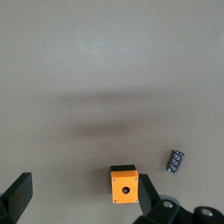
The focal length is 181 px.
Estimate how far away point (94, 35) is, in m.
0.450
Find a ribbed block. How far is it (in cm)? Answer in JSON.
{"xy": [175, 162], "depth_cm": 50.4}
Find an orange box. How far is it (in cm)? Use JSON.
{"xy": [124, 187], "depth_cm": 49.0}
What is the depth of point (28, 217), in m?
0.570
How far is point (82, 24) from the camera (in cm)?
44.5
